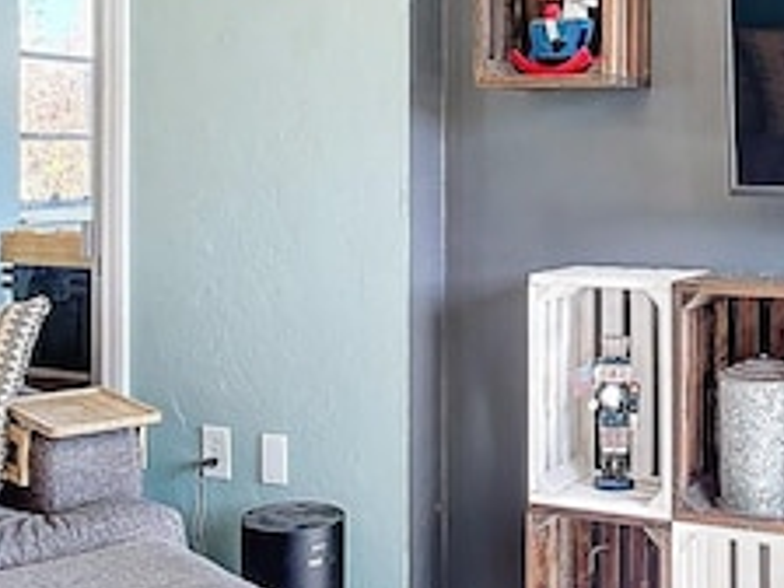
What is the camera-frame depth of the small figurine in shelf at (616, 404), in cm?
271.9
